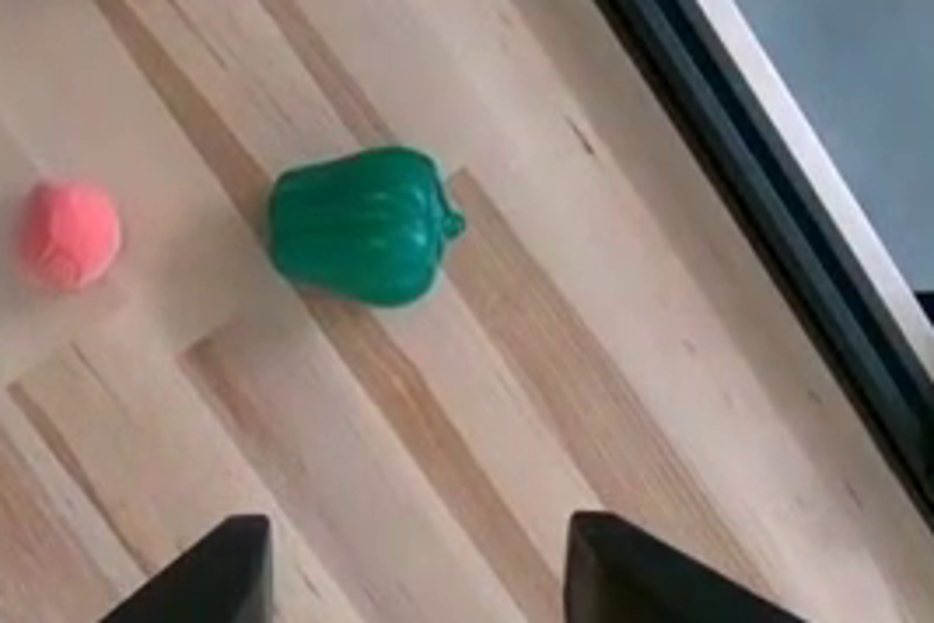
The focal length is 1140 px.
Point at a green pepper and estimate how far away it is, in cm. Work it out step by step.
Position in the image: (362, 229)
Opposite edges: (271, 227), (463, 227)
Apparent size = 463 - 271 = 192 px
Physical size: about 5.7 cm
Depth = focal length * physical size / apparent size = 1140 * 5.7 / 192 = 33.8 cm
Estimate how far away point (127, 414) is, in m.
0.353
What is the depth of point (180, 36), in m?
0.356
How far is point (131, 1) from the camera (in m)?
0.353
